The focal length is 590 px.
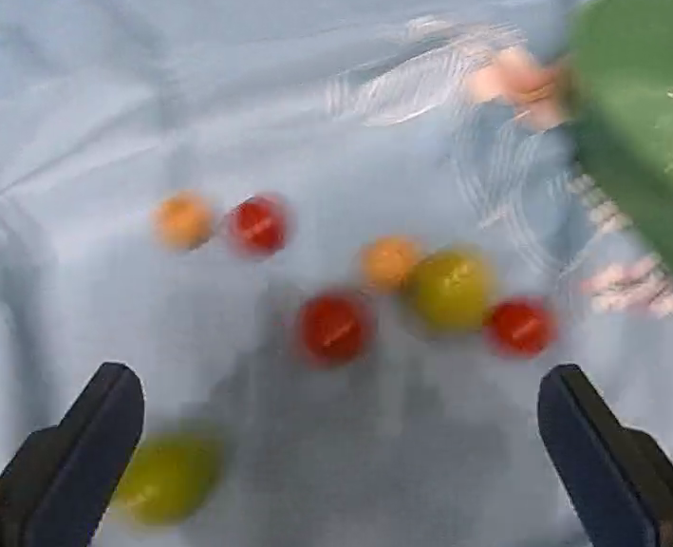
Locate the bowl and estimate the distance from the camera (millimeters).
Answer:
[659, 91], 332 millimeters

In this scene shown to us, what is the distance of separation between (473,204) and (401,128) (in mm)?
62

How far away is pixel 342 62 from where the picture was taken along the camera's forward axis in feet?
1.172

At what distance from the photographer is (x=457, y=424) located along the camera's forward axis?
232 millimetres

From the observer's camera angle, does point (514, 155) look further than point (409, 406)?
Yes

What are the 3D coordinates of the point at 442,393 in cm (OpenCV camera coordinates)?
(4.4, 5.1, 24.0)

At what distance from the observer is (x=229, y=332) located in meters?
0.258

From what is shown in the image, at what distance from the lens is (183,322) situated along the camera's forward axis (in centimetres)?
26.0

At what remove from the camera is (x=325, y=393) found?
0.242m

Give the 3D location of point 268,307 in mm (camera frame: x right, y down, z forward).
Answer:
(-31, 16, 266)

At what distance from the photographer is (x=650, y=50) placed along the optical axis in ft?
1.042

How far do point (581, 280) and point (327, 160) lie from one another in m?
0.146

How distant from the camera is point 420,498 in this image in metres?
0.215

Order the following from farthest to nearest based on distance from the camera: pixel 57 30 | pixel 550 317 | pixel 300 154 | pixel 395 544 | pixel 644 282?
pixel 57 30
pixel 300 154
pixel 550 317
pixel 644 282
pixel 395 544

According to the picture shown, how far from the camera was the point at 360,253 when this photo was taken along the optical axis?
281 mm

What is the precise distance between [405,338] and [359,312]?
1.13 inches

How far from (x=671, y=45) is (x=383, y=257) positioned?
0.821 feet

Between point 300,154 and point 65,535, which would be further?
point 300,154
